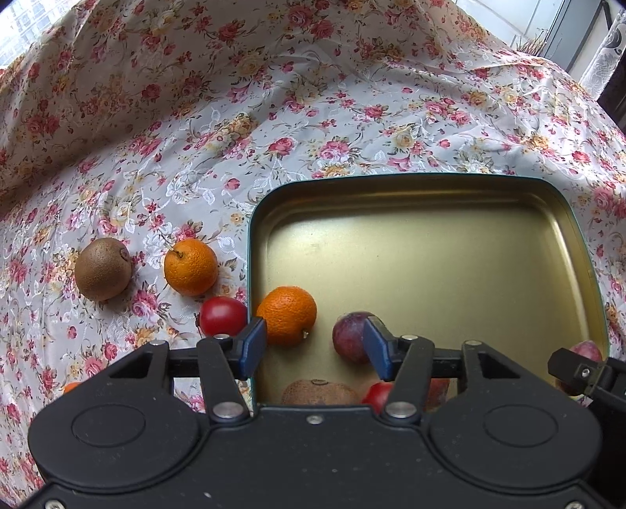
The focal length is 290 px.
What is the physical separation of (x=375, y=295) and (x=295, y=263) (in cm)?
6.6

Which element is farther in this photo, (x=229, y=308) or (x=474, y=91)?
(x=474, y=91)

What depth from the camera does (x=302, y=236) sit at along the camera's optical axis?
0.234 meters

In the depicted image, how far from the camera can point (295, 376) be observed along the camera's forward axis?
0.194 m

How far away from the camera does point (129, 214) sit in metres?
0.252

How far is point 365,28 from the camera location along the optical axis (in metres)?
0.284

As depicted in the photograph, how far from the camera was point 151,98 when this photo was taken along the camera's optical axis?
28.4cm

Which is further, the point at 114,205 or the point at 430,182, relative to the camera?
the point at 114,205

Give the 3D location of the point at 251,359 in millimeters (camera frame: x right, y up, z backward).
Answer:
(-23, -40, -106)

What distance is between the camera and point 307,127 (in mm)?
285

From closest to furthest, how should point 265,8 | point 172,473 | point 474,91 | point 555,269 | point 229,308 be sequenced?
point 172,473
point 229,308
point 555,269
point 265,8
point 474,91

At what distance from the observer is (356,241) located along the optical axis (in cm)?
23.2

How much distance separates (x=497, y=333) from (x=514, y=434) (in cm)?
18.9

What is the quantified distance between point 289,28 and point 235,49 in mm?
66

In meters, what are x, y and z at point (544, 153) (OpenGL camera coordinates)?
(0.284, 0.124, -0.260)

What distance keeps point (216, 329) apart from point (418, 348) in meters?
0.140

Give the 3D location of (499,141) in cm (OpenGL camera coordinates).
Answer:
(20.3, 12.4, -25.6)

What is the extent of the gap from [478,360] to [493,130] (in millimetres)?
312

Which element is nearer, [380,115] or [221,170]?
[221,170]

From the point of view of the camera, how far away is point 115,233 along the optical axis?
0.795 ft

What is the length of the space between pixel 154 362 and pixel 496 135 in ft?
1.196

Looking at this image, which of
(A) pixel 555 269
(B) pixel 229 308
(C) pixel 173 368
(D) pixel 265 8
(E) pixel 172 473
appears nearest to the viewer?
(E) pixel 172 473

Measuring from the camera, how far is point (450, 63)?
0.334 m
